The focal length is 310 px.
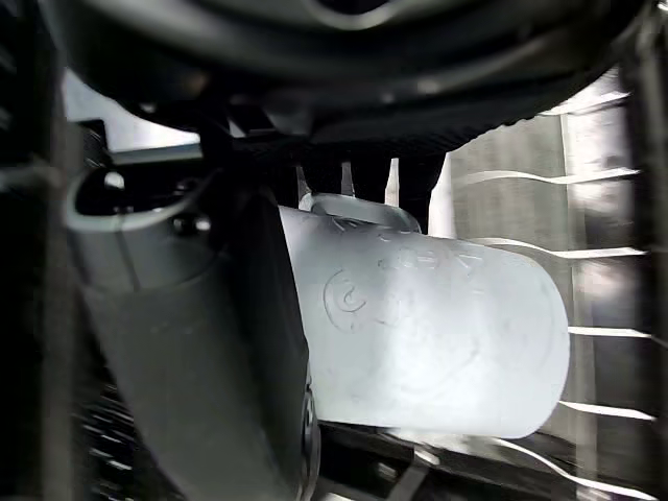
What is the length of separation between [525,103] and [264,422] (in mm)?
67

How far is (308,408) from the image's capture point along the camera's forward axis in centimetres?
7.4

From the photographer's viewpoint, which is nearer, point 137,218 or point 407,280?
point 137,218

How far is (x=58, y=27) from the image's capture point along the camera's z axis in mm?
41

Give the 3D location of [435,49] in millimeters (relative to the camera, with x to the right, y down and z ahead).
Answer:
(13, -28, 43)

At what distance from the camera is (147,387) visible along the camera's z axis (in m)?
0.047

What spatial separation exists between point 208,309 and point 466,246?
0.255ft

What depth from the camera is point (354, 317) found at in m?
0.083

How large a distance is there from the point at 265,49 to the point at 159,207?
0.025 m

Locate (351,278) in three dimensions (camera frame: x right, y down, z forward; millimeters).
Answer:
(3, 6, 85)

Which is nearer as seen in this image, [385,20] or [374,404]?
[385,20]

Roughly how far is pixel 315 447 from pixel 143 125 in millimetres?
80

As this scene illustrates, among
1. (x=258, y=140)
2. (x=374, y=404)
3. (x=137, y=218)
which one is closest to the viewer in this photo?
(x=137, y=218)

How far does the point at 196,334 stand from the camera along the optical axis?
0.044 m

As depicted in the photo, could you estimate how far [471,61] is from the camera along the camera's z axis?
44 millimetres

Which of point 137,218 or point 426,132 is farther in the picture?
point 426,132

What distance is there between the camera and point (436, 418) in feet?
0.284

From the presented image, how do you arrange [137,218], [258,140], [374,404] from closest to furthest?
1. [137,218]
2. [258,140]
3. [374,404]

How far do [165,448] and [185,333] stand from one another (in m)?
0.022

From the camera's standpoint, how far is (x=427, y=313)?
0.085m

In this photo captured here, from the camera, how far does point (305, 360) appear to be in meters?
0.072

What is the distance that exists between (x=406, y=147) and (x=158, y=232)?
0.052 m

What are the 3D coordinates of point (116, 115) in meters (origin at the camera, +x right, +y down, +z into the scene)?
(-0.040, -0.025, 0.057)
